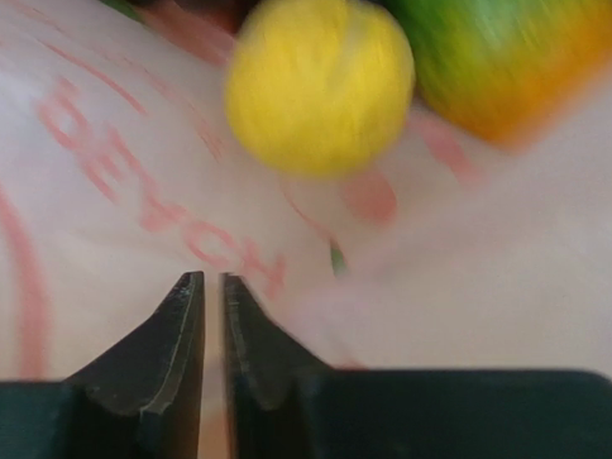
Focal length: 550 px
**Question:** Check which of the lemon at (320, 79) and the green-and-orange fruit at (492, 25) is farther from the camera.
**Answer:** the green-and-orange fruit

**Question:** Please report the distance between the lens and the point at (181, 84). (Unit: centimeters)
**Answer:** approx. 21.2cm

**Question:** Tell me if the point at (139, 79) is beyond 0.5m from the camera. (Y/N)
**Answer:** N

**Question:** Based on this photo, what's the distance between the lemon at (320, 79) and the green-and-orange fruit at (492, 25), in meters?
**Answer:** approx. 0.076m

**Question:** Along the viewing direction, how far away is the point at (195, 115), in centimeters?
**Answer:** approx. 21.3cm

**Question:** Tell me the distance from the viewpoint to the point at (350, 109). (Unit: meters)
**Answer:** approx. 0.162m

